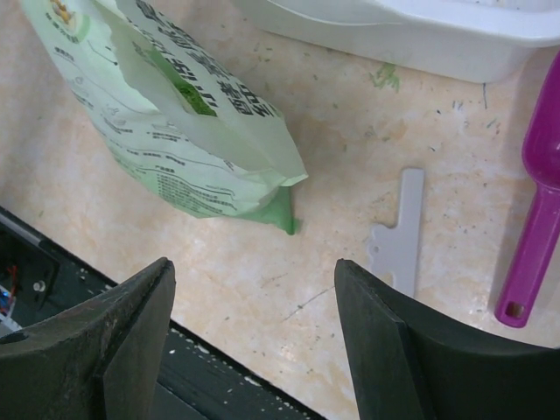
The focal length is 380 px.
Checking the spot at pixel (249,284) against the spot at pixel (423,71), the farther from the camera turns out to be the spot at pixel (249,284).
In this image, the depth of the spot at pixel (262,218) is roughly 36.9 centimetres.
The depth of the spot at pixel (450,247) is 33.7 centimetres.
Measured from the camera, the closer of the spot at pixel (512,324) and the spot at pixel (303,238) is the spot at pixel (512,324).
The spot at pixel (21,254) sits 48.6 centimetres from the camera.
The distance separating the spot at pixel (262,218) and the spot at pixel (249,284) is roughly 7.5 centimetres.
